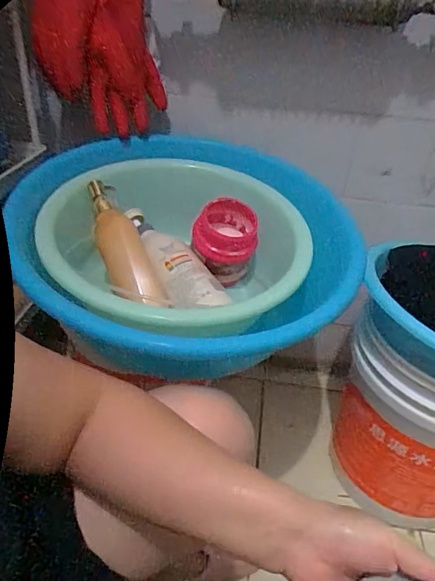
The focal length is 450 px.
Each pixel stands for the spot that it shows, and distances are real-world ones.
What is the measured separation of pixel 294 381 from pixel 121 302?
67.6 cm

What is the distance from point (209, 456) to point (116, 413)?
0.09 m

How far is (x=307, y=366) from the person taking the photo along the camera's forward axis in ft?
3.55

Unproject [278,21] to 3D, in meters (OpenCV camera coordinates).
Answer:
(0.088, -0.384, 0.647)

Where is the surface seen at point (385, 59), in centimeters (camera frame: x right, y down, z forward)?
(25.6, -35.1, 69.1)

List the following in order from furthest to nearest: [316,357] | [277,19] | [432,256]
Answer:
[316,357] > [432,256] > [277,19]

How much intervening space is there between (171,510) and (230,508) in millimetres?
45

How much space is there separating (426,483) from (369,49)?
0.68 meters

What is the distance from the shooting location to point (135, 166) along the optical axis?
730mm

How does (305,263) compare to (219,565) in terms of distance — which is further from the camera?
(219,565)

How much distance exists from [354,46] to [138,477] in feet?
2.16

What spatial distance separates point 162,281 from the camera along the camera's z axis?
0.64m

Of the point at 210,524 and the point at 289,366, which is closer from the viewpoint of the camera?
the point at 210,524

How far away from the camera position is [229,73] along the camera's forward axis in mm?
816

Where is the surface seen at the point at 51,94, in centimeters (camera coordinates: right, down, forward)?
(-26.2, -31.0, 71.7)

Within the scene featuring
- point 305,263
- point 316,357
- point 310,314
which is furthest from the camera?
point 316,357

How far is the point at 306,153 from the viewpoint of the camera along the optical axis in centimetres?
88.5

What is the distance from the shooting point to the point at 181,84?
0.86 meters

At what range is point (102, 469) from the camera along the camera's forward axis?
1.187ft

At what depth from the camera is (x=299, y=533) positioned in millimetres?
328

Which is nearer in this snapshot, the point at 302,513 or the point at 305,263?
the point at 302,513

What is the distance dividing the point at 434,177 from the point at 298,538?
2.380ft

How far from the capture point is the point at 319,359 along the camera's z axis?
1046 millimetres
